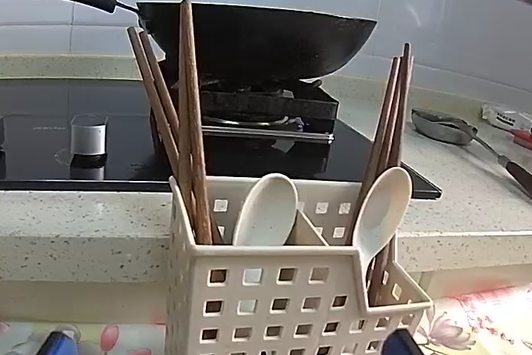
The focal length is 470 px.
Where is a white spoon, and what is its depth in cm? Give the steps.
Pixel: (268, 212)
Endpoints: (242, 204), (293, 222)
Size in the image = √((293 - 242)² + (222 - 204)²) = 54 px
Actual size ≈ 3.3 cm
Distance from the camera = focal length × actual size / size in the image = 470 × 3.3 / 54 = 28.7 cm
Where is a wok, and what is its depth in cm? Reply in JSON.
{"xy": [242, 43], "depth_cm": 46.8}
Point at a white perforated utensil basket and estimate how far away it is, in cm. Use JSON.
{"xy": [276, 336], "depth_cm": 24.4}
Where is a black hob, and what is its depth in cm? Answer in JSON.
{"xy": [34, 108], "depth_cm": 55.4}
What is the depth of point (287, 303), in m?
0.234
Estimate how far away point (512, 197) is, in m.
0.502
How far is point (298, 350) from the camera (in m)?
0.255
